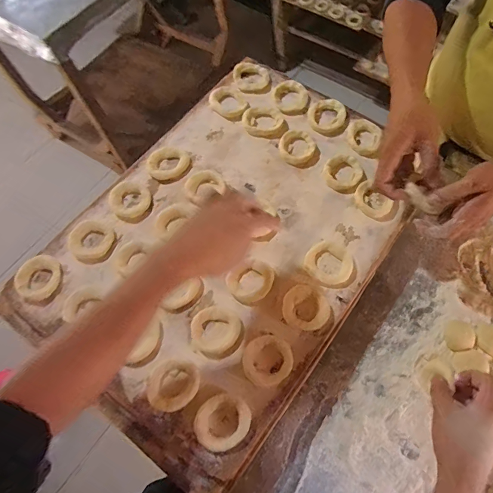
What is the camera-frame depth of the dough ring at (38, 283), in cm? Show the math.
Edges: (13, 279), (62, 279)
Physical size across the view ≈ 7.0 cm
Size in pixels = 62 − 13 = 49 px
Focal length ≈ 380 px
Depth = focal length × physical size ÷ size in pixels = 380 × 7.0 ÷ 49 = 54.3 cm
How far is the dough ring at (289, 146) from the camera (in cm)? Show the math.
Edges: (278, 148), (317, 148)
Physical size across the view ≈ 6.4 cm
Size in pixels = 317 − 278 = 39 px
Depth = focal length × physical size ÷ size in pixels = 380 × 6.4 ÷ 39 = 62.4 cm
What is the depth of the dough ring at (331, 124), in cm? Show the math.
Edges: (307, 116), (347, 116)
Physical size across the view ≈ 6.8 cm
Size in pixels = 347 − 307 = 40 px
Depth = focal length × physical size ÷ size in pixels = 380 × 6.8 ÷ 40 = 64.6 cm
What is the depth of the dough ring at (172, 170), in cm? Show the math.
Edges: (145, 164), (191, 164)
Physical size across the view ≈ 7.4 cm
Size in pixels = 191 − 145 = 46 px
Depth = focal length × physical size ÷ size in pixels = 380 × 7.4 ÷ 46 = 61.1 cm
